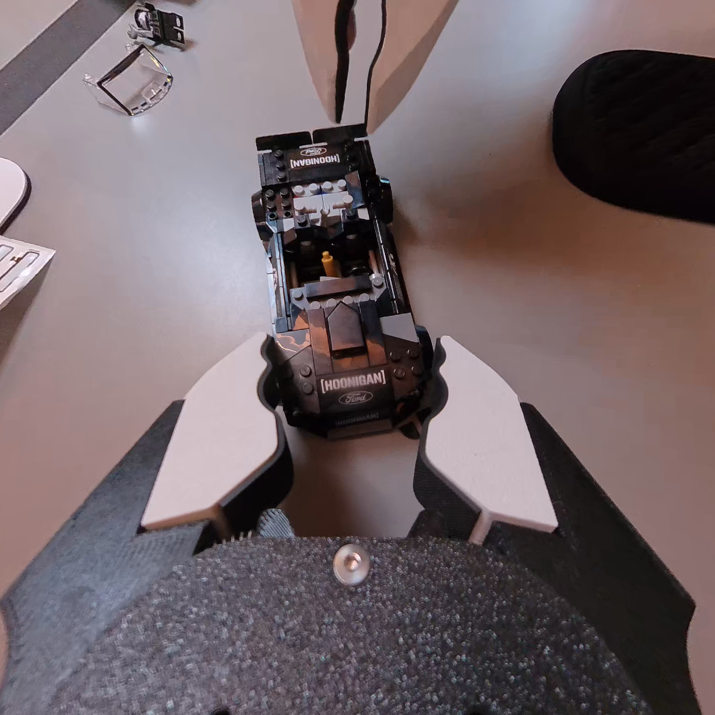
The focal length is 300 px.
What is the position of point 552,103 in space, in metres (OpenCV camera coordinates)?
(0.144, -0.187, 0.221)

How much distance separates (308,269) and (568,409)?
0.516 feet

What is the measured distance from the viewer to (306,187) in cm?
16.9

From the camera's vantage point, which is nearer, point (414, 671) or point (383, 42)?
point (414, 671)

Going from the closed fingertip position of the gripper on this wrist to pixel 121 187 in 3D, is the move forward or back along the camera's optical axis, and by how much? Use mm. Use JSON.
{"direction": "forward", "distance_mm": 56}

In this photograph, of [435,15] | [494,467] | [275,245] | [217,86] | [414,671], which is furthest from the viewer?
[217,86]

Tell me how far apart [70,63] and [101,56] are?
2.4 centimetres

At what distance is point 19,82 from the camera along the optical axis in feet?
0.754

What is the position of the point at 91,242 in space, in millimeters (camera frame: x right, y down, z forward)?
(-166, -72, 187)

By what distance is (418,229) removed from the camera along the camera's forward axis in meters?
0.190

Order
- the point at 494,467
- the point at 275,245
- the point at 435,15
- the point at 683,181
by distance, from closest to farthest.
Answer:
1. the point at 494,467
2. the point at 435,15
3. the point at 275,245
4. the point at 683,181

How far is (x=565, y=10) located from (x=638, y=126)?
0.163 m

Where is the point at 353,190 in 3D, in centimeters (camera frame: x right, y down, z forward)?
(-0.2, -9.1, 16.3)

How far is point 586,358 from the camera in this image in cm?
16.4

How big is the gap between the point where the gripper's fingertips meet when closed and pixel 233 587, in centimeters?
10.9

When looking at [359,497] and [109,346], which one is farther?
[109,346]

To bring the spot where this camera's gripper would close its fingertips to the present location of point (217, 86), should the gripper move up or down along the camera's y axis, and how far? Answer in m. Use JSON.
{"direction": "up", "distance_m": 0.197}

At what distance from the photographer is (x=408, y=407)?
13.5 centimetres

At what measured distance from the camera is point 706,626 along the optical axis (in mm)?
127

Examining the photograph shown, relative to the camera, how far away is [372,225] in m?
0.159

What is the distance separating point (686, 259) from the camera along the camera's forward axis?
0.181 metres

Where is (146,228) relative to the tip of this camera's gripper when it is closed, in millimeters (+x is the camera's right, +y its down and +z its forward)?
(-133, -73, 47)

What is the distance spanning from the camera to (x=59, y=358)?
164 mm

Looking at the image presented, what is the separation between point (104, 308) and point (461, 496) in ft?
0.685

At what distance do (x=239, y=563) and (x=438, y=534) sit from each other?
0.036 m

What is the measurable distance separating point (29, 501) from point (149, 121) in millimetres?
252

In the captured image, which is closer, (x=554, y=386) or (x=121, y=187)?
(x=554, y=386)
